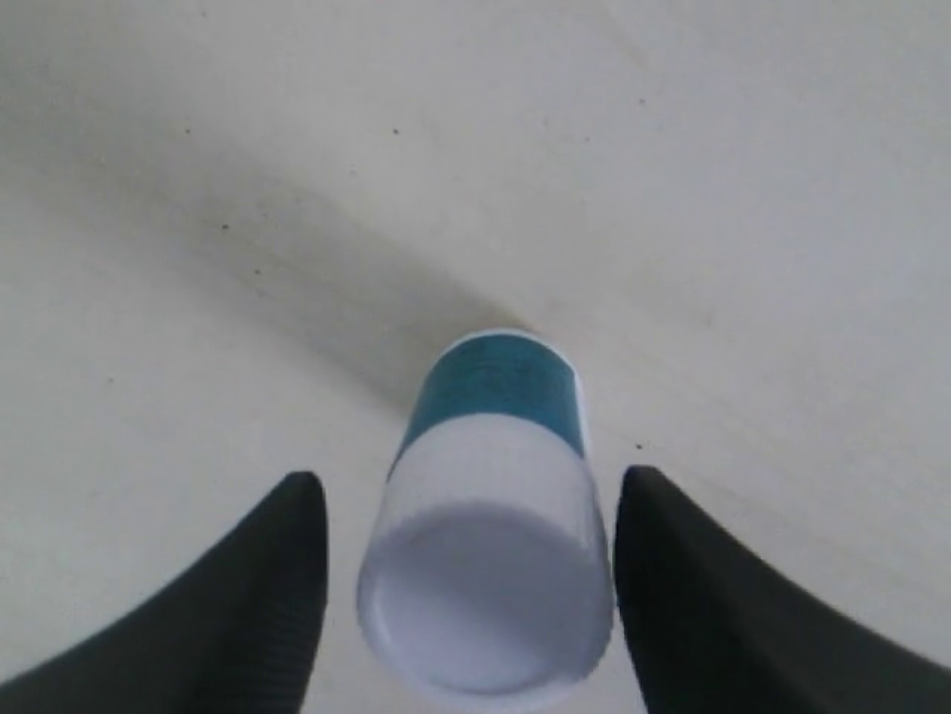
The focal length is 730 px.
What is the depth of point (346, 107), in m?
0.155
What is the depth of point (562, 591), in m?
0.099
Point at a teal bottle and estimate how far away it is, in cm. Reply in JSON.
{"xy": [495, 446], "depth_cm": 11.0}
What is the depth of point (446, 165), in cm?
15.7
